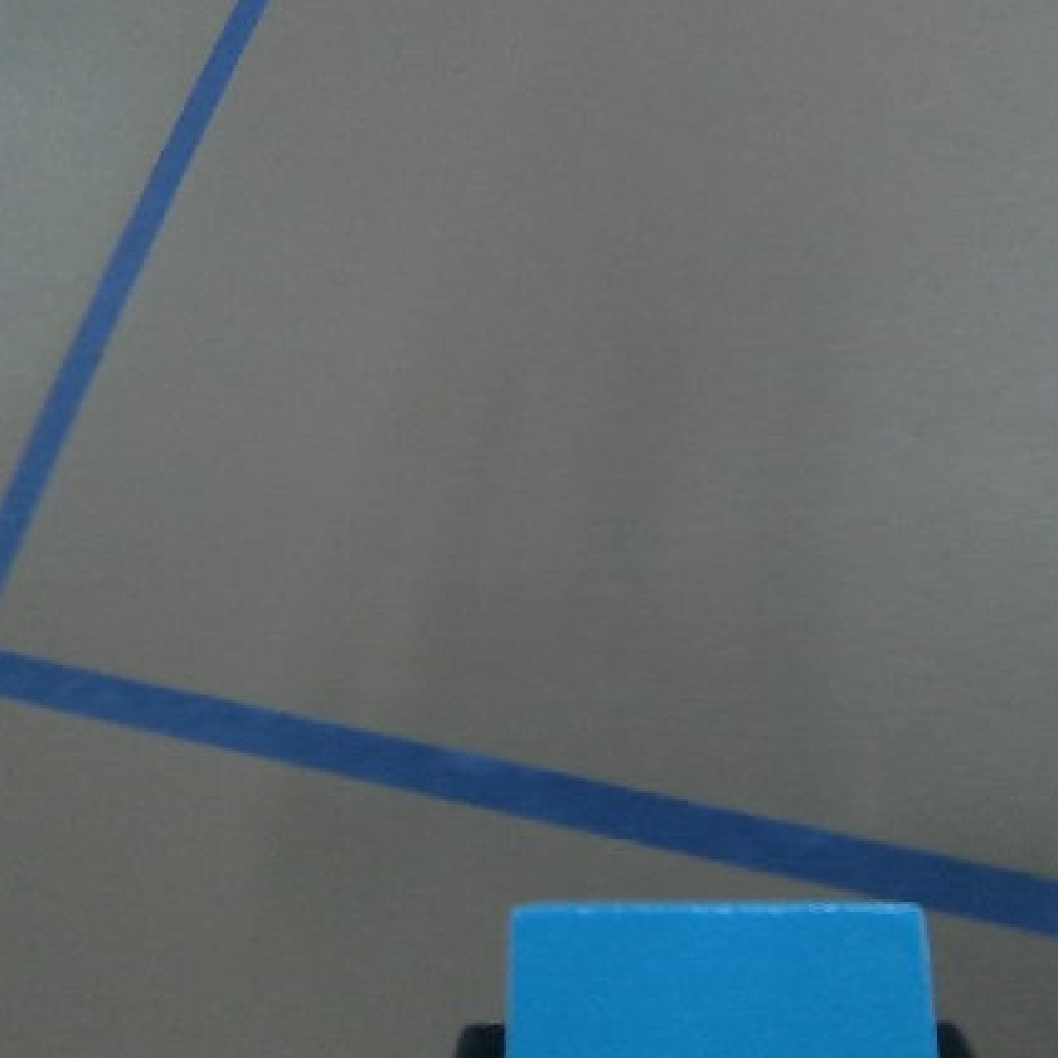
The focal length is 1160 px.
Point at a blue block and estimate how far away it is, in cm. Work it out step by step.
Pixel: (615, 981)
Endpoints: (510, 981), (928, 981)
Size in pixels = 928 − 510 = 418 px
Real size ≈ 5.0 cm
Distance = focal length × real size ÷ size in pixels = 1160 × 5.0 ÷ 418 = 13.9 cm
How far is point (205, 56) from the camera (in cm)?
35.1
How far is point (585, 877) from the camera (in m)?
0.222
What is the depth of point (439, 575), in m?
0.257
